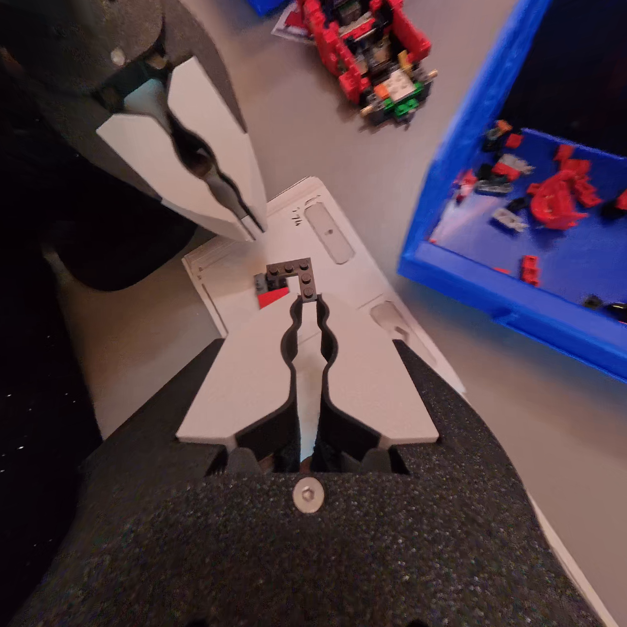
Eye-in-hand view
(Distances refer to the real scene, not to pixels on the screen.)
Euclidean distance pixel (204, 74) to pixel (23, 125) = 12.9 cm
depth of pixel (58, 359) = 20.7 cm
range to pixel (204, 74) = 14.1 cm
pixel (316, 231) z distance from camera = 20.9 cm
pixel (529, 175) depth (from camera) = 19.0 cm
